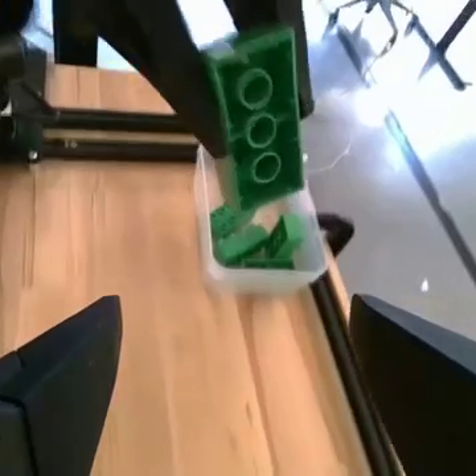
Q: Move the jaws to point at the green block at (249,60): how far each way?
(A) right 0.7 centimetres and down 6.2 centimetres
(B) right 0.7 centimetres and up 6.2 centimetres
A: (B)
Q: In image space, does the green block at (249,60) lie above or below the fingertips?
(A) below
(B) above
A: (B)
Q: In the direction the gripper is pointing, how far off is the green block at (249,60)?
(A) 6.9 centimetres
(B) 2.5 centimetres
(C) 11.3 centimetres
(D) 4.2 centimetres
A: (A)
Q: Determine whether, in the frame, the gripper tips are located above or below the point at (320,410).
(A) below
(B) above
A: (B)
